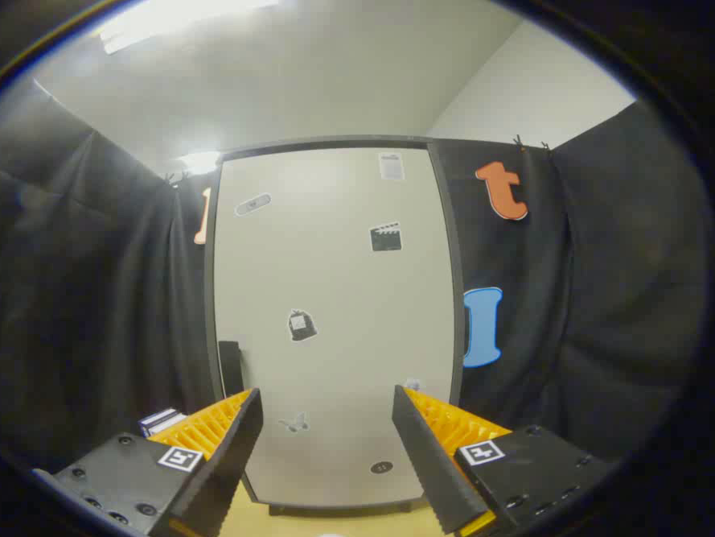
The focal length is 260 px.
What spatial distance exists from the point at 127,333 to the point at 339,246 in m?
0.844

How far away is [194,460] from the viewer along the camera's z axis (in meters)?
0.050

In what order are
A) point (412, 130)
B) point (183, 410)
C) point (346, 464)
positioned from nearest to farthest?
point (346, 464)
point (183, 410)
point (412, 130)

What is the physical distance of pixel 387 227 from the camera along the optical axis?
36.5cm

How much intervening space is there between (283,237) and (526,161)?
3.368 ft

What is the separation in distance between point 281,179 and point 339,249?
0.507ft

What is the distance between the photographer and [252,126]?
186.1cm

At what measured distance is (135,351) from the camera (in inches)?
24.84

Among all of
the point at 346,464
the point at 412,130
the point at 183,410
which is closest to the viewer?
the point at 346,464

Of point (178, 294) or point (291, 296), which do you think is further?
point (178, 294)

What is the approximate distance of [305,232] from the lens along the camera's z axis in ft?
1.168

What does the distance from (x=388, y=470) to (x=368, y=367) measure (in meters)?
0.234

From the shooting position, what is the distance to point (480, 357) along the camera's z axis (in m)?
0.784

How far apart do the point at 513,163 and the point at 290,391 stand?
110.3 cm

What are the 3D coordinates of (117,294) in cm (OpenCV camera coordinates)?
(-80.2, 8.1, 60.7)

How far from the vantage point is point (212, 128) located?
1.725 metres

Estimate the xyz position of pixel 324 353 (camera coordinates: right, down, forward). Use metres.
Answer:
(-0.043, 0.129, 0.332)

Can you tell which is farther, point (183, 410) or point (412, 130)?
point (412, 130)

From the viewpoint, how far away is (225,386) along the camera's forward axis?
287 millimetres

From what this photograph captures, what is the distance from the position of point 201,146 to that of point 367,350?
8.606ft

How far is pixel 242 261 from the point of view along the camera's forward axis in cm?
34.3

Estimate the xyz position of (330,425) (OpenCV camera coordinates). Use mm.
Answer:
(-33, 259, 316)

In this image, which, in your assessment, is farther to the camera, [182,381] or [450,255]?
[182,381]
